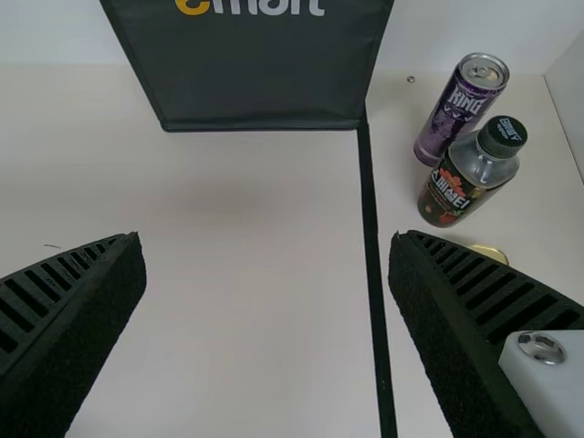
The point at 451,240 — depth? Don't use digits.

eighteen inches

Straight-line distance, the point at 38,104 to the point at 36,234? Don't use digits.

nine inches

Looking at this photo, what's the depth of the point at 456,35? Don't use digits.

twenty-one inches

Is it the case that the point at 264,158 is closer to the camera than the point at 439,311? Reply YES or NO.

NO

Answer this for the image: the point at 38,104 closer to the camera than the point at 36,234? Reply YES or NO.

NO

